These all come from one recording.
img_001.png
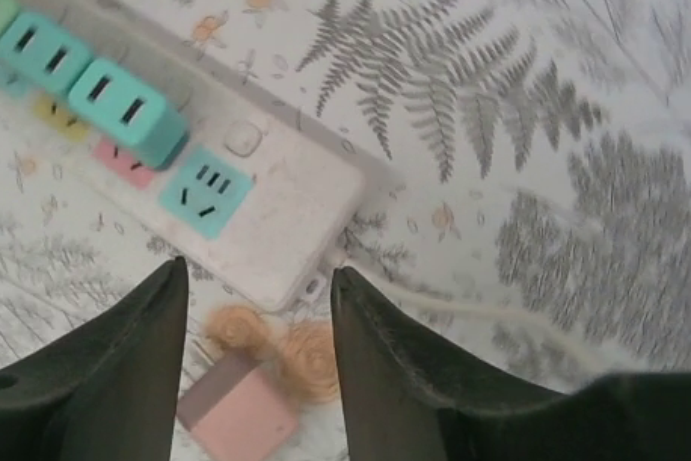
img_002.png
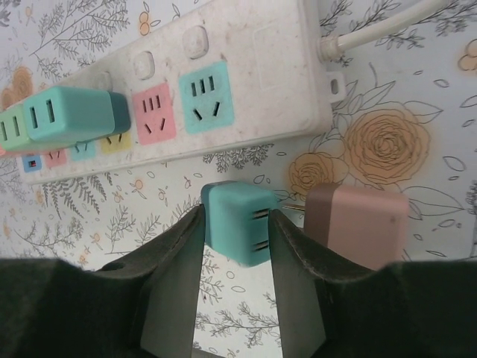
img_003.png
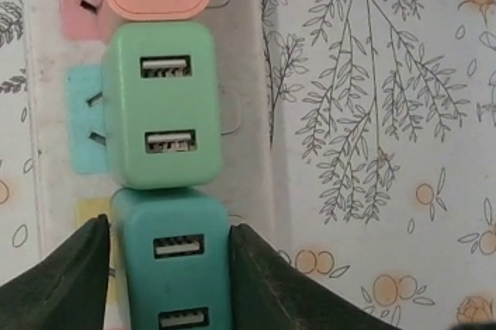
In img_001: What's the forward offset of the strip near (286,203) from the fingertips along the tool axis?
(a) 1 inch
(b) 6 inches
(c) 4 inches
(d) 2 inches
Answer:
(c) 4 inches
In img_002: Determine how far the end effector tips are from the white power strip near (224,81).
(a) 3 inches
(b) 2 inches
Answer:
(a) 3 inches
